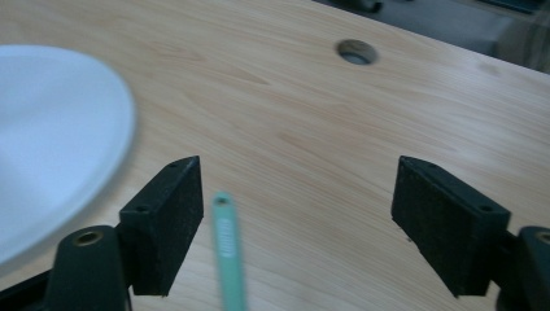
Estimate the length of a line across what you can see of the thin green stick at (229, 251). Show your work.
True span ≈ 1.5 cm
Endpoints: (217, 253), (242, 250)
Span in the image = √((242 - 217)² + (253 - 250)²) = 25 px
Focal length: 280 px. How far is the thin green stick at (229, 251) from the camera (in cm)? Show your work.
Depth = focal length · true span / span in the image = 280 · 1.5 / 25 = 16.8 cm
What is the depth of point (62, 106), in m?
0.212
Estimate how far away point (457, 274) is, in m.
0.071
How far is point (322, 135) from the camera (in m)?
0.237
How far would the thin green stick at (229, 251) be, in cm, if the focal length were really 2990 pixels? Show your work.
Depth = focal length · true span / span in the image = 2990 · 1.5 / 25 = 179.4 cm
